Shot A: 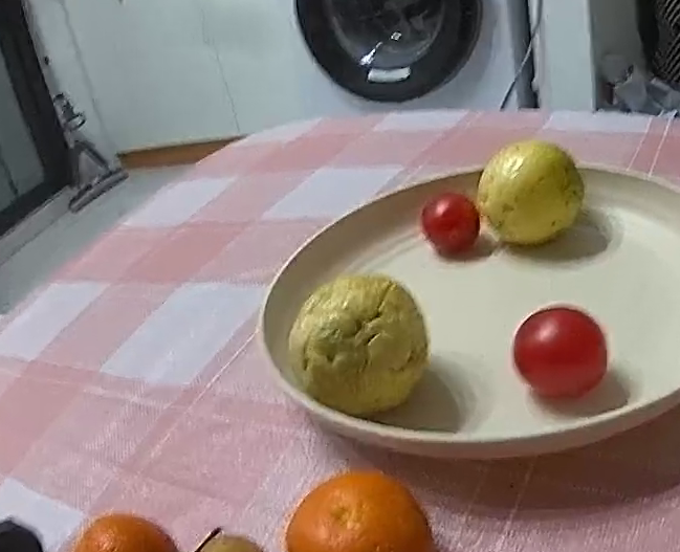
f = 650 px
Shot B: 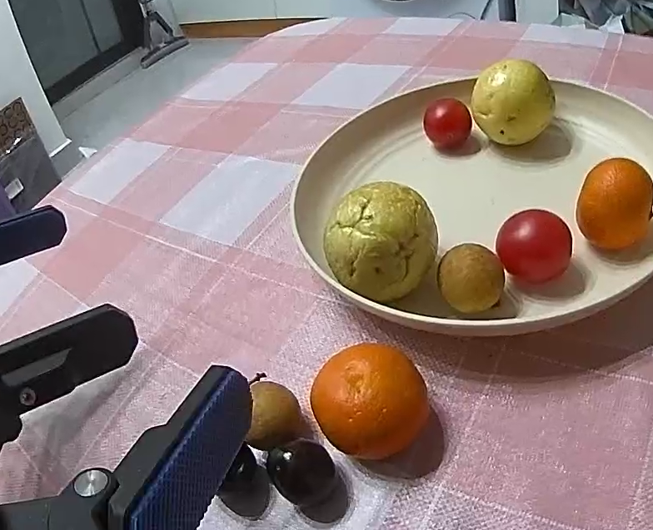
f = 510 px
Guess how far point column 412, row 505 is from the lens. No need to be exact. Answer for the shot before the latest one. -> 16 cm.
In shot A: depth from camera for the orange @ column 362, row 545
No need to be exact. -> 15 cm.
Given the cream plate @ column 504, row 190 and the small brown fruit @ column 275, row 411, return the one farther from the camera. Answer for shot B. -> The cream plate.
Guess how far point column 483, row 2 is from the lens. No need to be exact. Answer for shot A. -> 125 cm.
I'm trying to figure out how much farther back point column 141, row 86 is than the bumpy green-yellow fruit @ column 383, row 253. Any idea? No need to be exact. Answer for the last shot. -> 180 cm.
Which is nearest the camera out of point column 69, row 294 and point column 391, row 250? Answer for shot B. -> Point column 391, row 250.
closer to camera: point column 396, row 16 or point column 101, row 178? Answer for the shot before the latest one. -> Point column 396, row 16.
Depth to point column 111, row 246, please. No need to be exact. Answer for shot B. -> 32 cm.
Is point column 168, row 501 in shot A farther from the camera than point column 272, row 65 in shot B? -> No.
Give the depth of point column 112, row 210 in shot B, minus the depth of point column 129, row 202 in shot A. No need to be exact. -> -178 cm.
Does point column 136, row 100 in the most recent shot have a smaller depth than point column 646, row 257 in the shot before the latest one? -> No.
